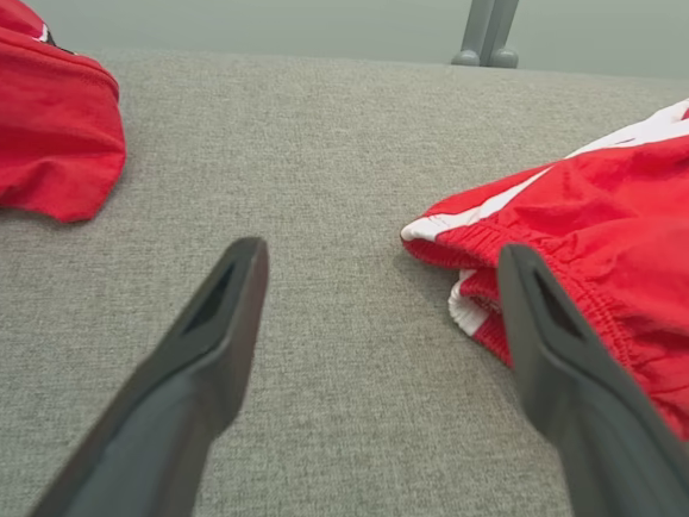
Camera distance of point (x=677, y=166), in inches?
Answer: 11.6 in
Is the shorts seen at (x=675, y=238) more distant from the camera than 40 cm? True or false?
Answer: false
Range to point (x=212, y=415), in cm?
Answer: 8.0 cm
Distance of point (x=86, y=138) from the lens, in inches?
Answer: 9.8 in
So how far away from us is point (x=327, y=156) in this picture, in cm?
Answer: 29.9 cm
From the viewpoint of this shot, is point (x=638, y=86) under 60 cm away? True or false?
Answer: true
